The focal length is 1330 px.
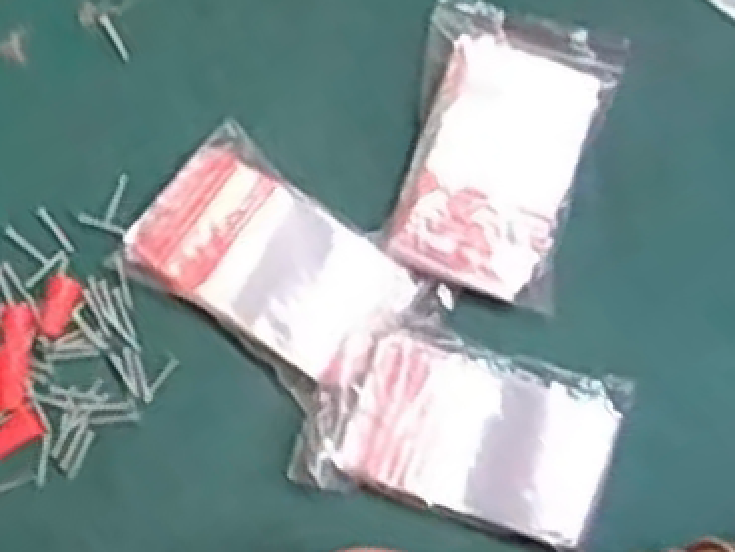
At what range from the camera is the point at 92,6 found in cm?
55.1

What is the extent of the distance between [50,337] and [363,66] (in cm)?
16.1

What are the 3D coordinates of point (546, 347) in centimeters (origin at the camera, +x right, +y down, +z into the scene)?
(6.8, 2.7, 49.8)

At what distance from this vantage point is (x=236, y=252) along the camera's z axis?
0.50 m

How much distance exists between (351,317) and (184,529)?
0.10 meters

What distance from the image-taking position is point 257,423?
1.648ft

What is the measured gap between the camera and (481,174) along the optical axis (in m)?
0.50

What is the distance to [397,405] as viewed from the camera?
48.7 cm

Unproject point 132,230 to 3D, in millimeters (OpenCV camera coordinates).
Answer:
(-90, -17, 515)

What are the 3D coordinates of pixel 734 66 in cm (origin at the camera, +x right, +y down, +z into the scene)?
(14.7, -8.4, 52.7)

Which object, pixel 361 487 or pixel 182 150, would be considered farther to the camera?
pixel 182 150

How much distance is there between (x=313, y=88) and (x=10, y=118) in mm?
122

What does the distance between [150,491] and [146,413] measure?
0.096ft

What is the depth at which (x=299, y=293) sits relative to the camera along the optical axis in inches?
19.56

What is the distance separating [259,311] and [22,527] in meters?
0.12

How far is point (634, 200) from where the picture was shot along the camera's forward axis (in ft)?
1.69

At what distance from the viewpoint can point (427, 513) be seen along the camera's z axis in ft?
1.57

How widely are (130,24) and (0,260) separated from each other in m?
0.11

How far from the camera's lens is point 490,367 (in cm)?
48.4
